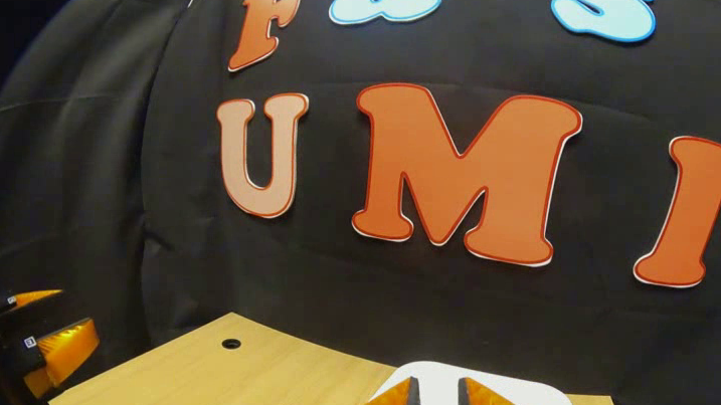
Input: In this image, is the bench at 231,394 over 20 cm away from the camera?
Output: Yes
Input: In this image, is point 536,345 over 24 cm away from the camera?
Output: Yes
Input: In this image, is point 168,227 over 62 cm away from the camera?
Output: Yes
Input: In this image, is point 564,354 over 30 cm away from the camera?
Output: Yes
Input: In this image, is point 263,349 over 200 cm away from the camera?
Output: No
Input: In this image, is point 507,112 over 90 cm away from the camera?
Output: No
